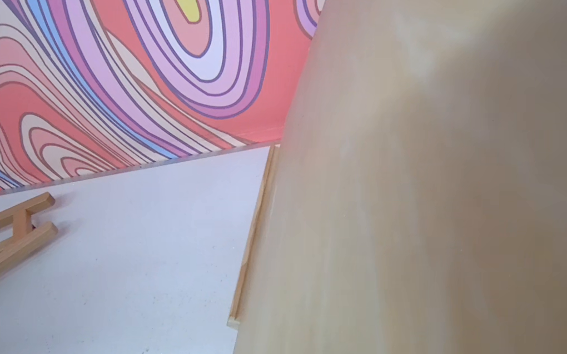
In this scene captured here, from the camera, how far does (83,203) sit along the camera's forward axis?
0.566 metres

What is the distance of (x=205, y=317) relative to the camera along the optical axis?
1.285 ft

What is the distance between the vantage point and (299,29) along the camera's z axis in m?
0.541

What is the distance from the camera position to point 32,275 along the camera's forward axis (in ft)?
1.558

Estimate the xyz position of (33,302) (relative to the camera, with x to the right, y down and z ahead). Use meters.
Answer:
(-0.313, 0.147, 0.442)

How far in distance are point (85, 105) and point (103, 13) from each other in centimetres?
14.2

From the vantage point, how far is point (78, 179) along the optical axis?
0.651 meters

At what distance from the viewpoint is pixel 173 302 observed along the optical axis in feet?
1.348

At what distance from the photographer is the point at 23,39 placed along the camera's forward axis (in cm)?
52.2

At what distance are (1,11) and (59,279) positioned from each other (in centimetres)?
34.0

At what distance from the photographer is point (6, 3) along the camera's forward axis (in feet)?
1.631

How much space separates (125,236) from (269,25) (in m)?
0.336

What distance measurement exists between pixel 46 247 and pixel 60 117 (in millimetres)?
199

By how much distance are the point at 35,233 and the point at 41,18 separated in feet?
0.885

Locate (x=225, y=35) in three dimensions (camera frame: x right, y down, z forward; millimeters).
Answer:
(-82, -182, 541)

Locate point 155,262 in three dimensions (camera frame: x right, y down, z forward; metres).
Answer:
(-0.163, 0.102, 0.459)

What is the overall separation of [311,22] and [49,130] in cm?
44.3

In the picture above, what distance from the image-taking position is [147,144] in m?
0.629
